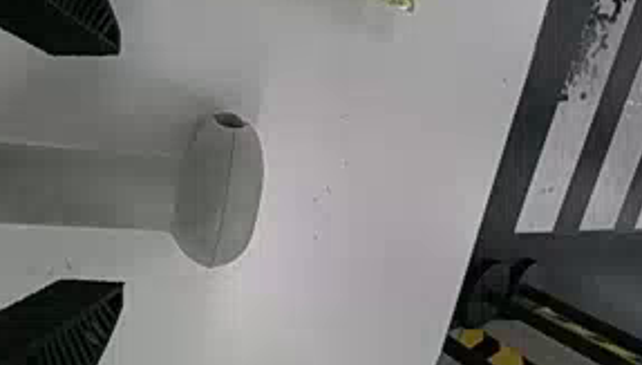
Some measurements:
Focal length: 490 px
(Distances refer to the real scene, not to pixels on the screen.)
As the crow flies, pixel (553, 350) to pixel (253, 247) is 2252 millimeters.
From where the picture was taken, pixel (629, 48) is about 2443 millimeters away.
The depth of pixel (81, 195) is 231 millimeters.
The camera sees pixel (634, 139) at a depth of 2867 millimeters.
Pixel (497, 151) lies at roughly 468 millimeters from the camera.
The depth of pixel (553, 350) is 2184 millimeters.
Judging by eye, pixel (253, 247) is 313 millimeters from the camera.
